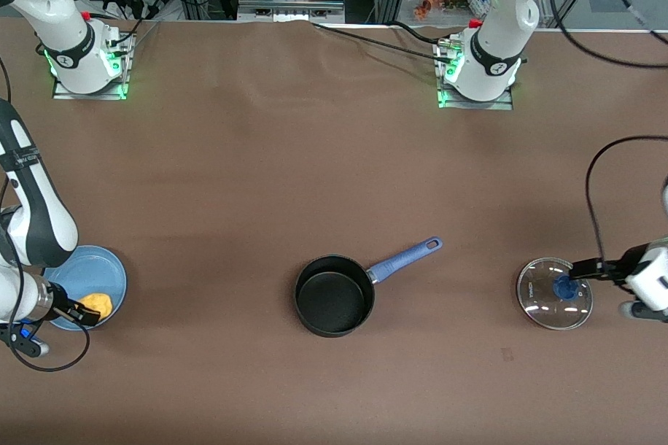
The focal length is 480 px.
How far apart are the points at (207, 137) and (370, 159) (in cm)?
41.7
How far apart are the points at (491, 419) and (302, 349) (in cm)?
42.1
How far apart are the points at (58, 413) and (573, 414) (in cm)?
108.2
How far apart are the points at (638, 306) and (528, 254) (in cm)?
38.8
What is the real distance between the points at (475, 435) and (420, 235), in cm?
45.3
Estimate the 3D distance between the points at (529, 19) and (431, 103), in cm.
28.3
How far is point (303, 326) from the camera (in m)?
1.052
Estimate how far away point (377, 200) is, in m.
1.161
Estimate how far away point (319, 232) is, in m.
1.134
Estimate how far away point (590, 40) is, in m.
1.315
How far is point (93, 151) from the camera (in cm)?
120.2
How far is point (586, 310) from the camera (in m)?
1.072
